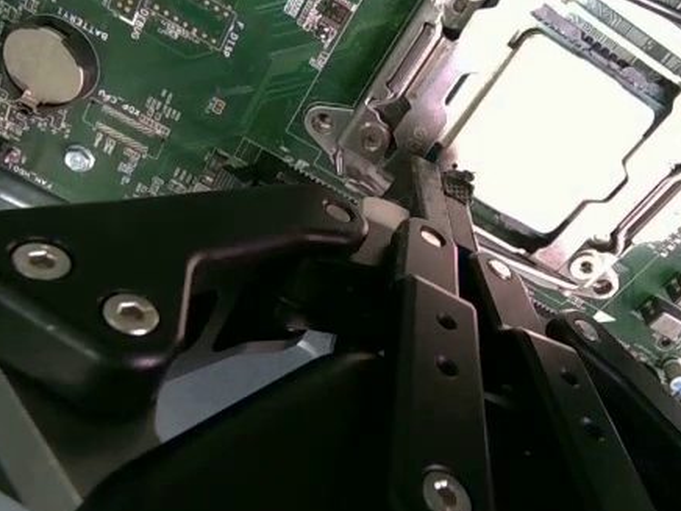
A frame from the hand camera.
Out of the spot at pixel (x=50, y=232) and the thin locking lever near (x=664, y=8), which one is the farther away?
thin locking lever near (x=664, y=8)
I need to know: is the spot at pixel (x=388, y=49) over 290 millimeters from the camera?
Nope.
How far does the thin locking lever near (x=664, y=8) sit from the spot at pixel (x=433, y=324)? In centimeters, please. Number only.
9.8
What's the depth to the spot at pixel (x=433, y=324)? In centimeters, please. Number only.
9.1
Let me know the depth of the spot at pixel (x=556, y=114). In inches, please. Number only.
5.6
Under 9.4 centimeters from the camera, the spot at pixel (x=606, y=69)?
Nope.
